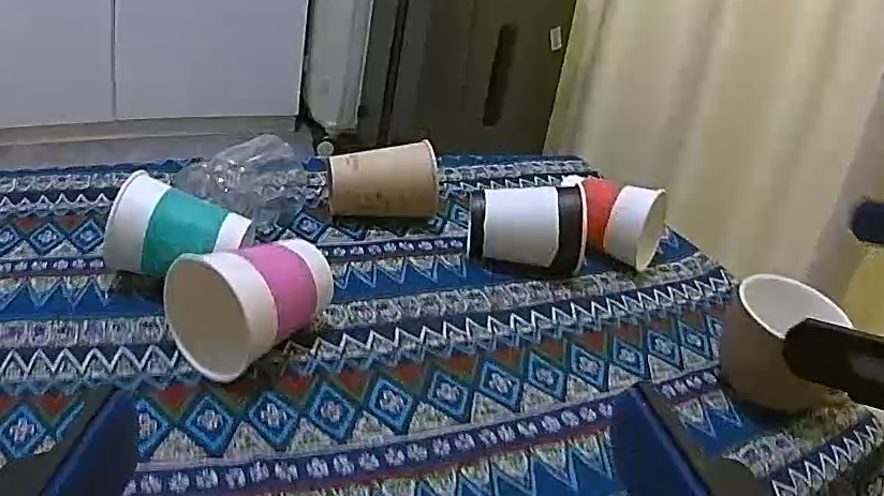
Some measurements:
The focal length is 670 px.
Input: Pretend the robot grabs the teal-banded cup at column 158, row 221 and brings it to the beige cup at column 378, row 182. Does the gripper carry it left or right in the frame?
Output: right
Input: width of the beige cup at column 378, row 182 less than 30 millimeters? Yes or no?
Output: no
